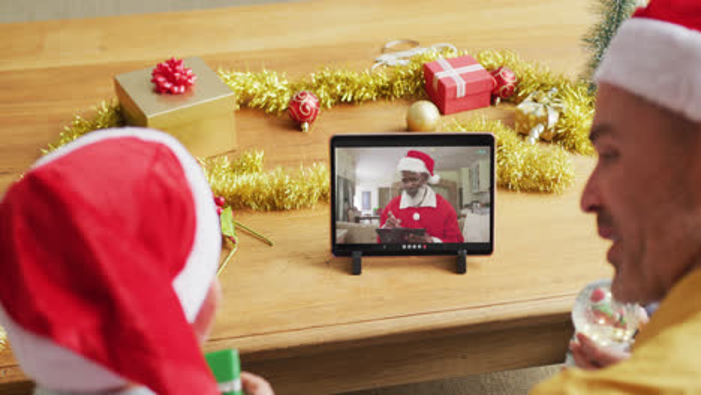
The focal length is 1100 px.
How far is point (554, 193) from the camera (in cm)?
181.5
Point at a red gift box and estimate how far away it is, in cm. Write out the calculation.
Position in the image: (457, 84)
Endpoints: (424, 77), (490, 90)
Size in pixels = sqrt((490 - 424)^2 + (90 - 77)^2) = 67 px
Actual size ≈ 12.1 cm
Distance = focal length * actual size / size in pixels = 1100 * 12.1 / 67 = 198.7 cm
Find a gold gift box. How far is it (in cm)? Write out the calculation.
Position in the image: (183, 109)
Endpoints: (114, 86), (235, 129)
Size in pixels = sqrt((235 - 114)^2 + (129 - 86)^2) = 128 px
Actual size ≈ 21.5 cm
Distance = focal length * actual size / size in pixels = 1100 * 21.5 / 128 = 184.8 cm
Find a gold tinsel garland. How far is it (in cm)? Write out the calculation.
Position in the image: (379, 87)
Endpoints: (47, 150), (590, 118)
Size in pixels = sqrt((590 - 47)^2 + (150 - 118)^2) = 544 px
Actual size ≈ 93.8 cm
Distance = focal length * actual size / size in pixels = 1100 * 93.8 / 544 = 189.7 cm
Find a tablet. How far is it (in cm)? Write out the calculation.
Position in the image: (412, 193)
Endpoints: (331, 196), (493, 192)
Size in pixels = sqrt((493 - 331)^2 + (196 - 192)^2) = 162 px
Actual size ≈ 24.8 cm
Distance = focal length * actual size / size in pixels = 1100 * 24.8 / 162 = 168.4 cm
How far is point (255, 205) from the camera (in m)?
1.779
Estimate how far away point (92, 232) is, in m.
1.256
